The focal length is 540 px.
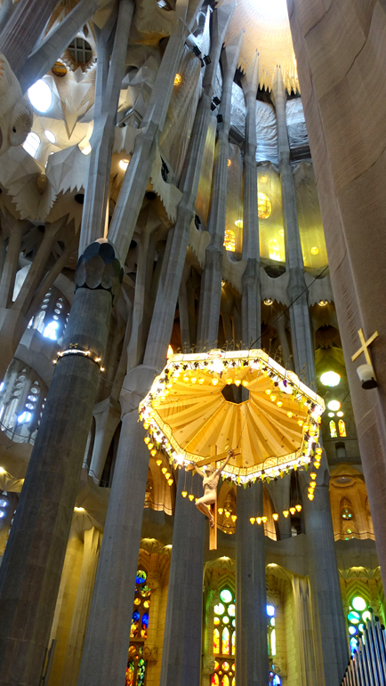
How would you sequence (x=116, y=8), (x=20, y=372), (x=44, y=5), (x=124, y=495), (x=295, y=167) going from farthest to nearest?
(x=295, y=167)
(x=20, y=372)
(x=116, y=8)
(x=124, y=495)
(x=44, y=5)

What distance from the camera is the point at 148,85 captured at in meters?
18.3

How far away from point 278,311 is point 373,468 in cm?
1947

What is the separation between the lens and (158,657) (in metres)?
18.7

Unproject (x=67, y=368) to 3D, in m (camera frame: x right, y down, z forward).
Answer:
(-2.61, 0.54, 11.17)

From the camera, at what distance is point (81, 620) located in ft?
53.6

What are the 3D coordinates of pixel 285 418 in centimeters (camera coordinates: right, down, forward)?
(190, 155, 1109)

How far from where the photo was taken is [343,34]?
18.9 feet

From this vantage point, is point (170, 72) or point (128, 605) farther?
point (170, 72)

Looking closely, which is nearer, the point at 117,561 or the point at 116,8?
the point at 117,561

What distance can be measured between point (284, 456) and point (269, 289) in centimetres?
1249

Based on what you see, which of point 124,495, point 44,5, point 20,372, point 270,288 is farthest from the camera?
point 270,288

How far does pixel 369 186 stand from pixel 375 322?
4.65 feet

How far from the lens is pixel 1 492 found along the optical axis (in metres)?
17.1

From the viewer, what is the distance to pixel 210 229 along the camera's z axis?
68.9ft

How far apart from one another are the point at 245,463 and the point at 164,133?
1167 centimetres

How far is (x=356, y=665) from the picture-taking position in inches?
289

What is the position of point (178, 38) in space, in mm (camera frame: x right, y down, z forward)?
(-469, -9608, 17404)

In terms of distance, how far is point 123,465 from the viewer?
13325 mm

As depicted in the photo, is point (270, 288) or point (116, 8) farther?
point (270, 288)

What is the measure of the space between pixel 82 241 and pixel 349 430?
593 inches

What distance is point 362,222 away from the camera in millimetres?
4588

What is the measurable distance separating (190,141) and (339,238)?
652 inches
